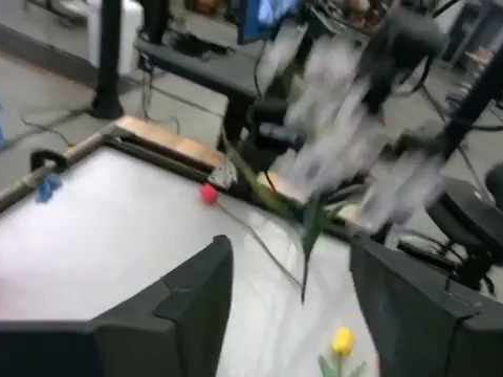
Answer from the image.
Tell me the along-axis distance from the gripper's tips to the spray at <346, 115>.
roughly 227 mm
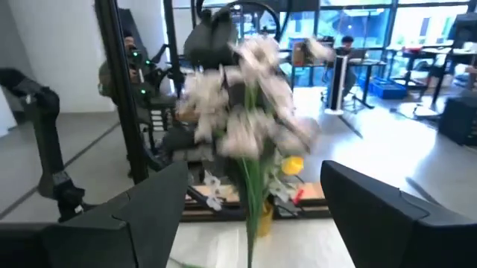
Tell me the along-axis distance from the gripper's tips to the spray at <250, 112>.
roughly 139 mm
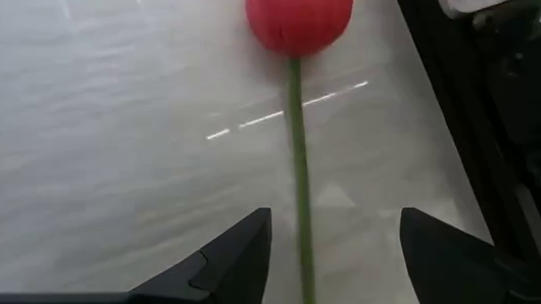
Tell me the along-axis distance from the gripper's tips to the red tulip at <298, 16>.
roughly 13 mm
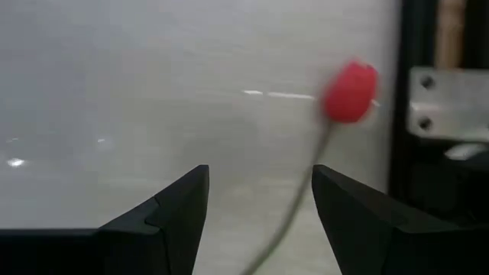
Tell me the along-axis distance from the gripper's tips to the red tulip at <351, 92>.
roughly 88 mm
